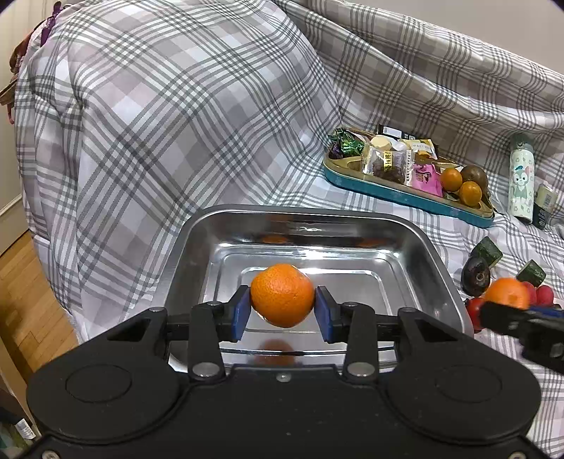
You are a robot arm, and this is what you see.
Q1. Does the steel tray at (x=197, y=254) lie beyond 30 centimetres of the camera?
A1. No.

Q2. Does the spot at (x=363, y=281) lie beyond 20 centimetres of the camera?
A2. Yes.

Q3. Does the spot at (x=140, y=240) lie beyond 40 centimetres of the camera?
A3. No.

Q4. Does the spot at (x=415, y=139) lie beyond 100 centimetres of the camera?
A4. No.

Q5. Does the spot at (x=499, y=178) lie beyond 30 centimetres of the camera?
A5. Yes.

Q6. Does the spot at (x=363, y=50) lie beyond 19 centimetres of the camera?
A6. Yes.

